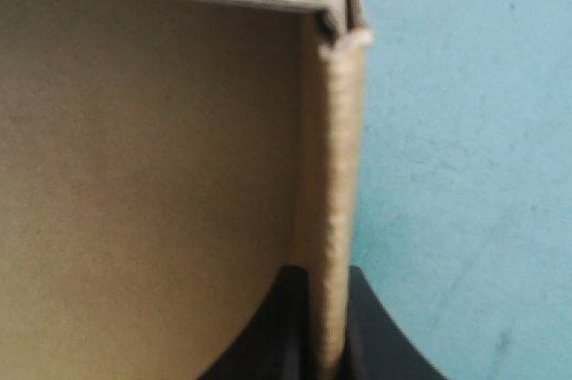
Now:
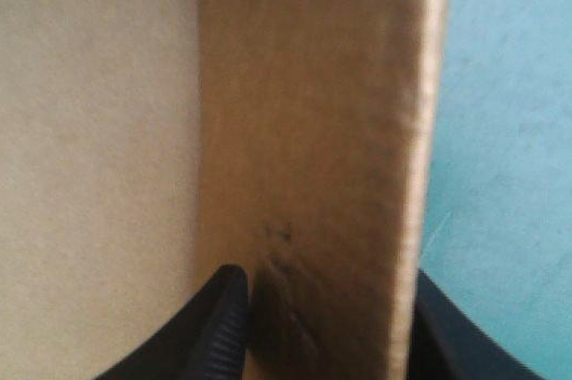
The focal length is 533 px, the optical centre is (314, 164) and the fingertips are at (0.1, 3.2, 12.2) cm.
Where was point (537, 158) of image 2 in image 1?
[426, 200]
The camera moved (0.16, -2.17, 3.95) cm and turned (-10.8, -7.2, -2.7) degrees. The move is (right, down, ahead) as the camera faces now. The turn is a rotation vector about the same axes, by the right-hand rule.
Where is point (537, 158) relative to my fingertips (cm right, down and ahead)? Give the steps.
Same point in image 1: (426, 200)
Lens distortion: small
With the camera's turn undone = (426, 200) rotated by (10.8, 7.2, 2.7) degrees = (500, 106)
Shift in y = 106 - 158 = -52 px
Pixels from centre = 106 - 164 = -58 px
Depth = (focal length × move down - pixels from centre × move ahead) / shift = (533 × (-2.17) - (-58) × 3.95) / (-52) = (-1156.61 - (-229.1)) / (-52) = -927.51 / (-52) = 17.8 cm
Right of the camera = (x - centre x) × depth / focal length = (537 - 314) × 17.8 / 533 = 7.4 cm
Down from the camera = (y - centre y) × depth / focal length = (158 - 164) × 17.8 / 533 = -0.2 cm
Offset = (right, down, depth) - fingertips = (7.4, -0.2, 17.8) - (0.1, 3.2, 12.2) = (7.3, -3.4, 5.6) cm
Between the fingers? no
